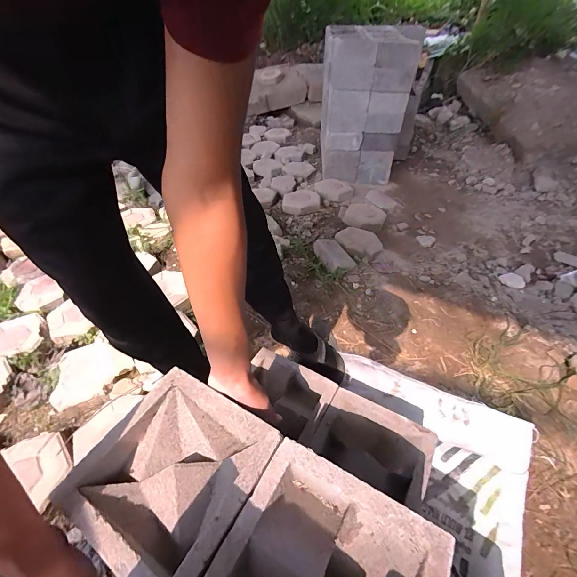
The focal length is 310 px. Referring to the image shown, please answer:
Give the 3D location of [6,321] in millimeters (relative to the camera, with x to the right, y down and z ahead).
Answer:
(-969, 114, 1053)

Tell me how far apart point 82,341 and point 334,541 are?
3.169 ft

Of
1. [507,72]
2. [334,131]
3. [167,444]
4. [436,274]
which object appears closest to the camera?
[167,444]

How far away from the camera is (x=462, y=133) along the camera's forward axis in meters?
2.243

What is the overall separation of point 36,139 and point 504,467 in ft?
3.396

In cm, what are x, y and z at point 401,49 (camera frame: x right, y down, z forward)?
(52.3, -110.8, 141.9)

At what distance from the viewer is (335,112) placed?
5.310 feet

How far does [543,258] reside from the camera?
1.437 m

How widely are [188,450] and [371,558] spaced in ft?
0.845

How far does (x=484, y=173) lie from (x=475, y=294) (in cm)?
109.3

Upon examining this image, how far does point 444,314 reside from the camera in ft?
3.601

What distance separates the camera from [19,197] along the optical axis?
38.0cm

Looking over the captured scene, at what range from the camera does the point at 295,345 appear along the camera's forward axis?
0.890 m

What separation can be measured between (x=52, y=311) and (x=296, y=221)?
1068 mm

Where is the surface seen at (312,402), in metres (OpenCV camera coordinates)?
(0.050, 0.240, 0.647)

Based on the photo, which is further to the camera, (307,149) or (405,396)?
(307,149)

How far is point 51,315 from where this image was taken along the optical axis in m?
1.053

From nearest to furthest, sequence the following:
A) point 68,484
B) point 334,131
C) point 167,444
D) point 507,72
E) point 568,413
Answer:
point 68,484 < point 167,444 < point 568,413 < point 334,131 < point 507,72

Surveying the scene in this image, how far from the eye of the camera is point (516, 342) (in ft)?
3.252

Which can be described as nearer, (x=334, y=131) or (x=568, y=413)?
(x=568, y=413)

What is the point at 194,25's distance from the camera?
0.702 feet

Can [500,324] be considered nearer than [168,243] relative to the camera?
Yes

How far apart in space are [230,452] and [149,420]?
0.408 feet
